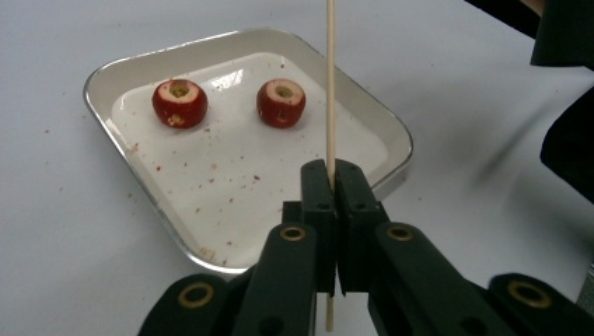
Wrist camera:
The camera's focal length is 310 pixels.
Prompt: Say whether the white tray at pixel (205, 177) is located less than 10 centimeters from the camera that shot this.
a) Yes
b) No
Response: b) No

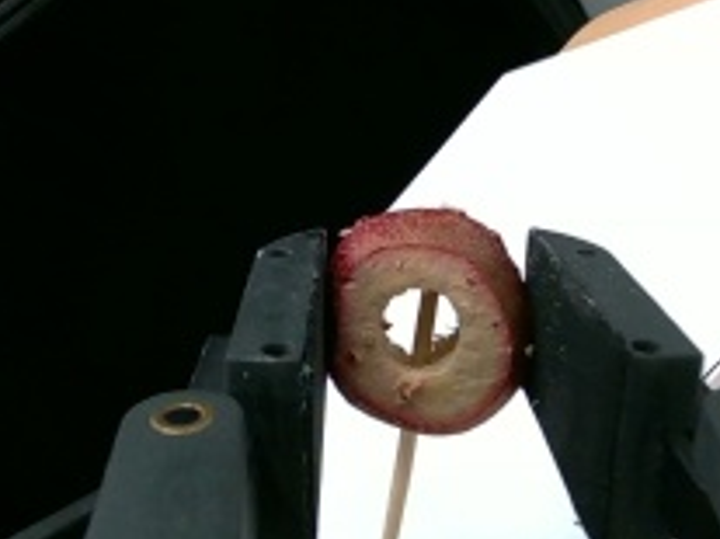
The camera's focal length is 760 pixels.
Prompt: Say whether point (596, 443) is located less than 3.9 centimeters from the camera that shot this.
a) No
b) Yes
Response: a) No

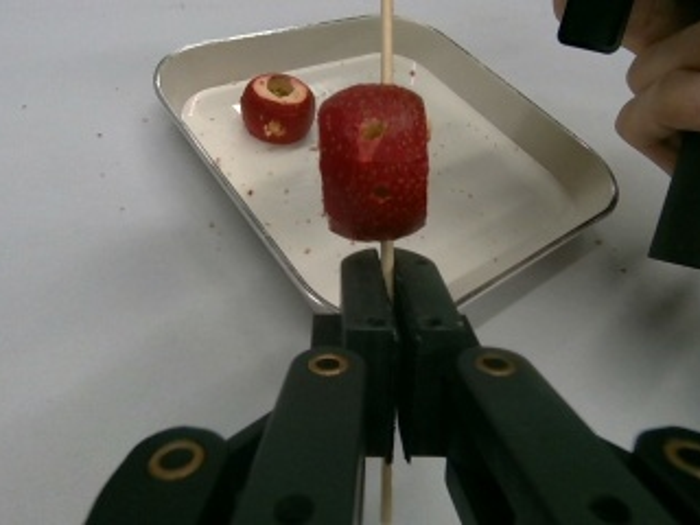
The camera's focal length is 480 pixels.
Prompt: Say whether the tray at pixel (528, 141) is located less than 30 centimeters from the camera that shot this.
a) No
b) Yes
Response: b) Yes

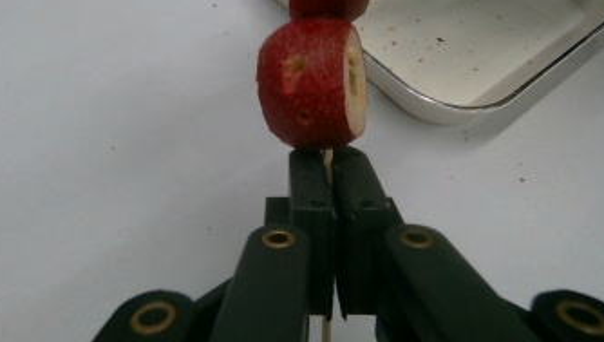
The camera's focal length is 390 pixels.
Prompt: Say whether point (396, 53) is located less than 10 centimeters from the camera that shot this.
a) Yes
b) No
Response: b) No

